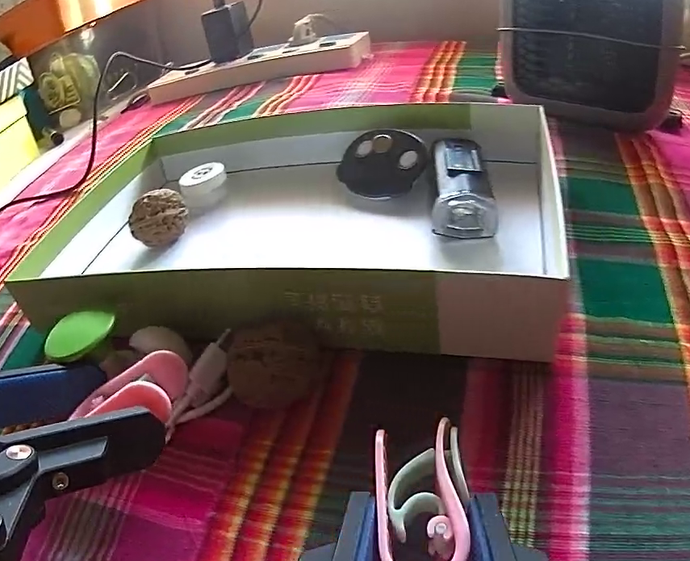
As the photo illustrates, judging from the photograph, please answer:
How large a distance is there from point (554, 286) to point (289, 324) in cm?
8.2

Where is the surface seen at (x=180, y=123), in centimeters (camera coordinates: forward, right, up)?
(44.1, -15.8, 15.4)

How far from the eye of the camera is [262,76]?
497 millimetres

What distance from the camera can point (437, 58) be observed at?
469 millimetres

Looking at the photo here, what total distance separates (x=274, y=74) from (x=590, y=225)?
392 millimetres

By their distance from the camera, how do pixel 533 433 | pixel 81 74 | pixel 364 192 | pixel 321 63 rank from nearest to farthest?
pixel 533 433, pixel 364 192, pixel 321 63, pixel 81 74

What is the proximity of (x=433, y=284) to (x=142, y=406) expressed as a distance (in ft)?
0.299

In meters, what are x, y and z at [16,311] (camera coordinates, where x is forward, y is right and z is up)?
(0.255, -0.200, -0.007)

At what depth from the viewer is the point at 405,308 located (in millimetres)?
150

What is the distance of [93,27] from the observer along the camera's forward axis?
0.559m

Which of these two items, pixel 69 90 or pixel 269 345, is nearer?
pixel 269 345

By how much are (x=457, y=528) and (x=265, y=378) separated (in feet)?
0.240

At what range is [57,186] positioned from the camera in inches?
15.90

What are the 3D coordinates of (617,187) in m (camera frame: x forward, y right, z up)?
(0.230, 0.139, 0.055)

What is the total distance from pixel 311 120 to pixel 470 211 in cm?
12.1

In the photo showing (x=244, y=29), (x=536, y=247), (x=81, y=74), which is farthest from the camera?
(x=81, y=74)

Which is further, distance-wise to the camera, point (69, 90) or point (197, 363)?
point (69, 90)

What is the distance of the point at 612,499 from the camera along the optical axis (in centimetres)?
11.1

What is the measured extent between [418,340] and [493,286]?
3.3 cm

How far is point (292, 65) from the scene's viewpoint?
0.483 m

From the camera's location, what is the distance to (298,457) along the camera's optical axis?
0.143 m

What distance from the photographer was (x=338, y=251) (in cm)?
21.7
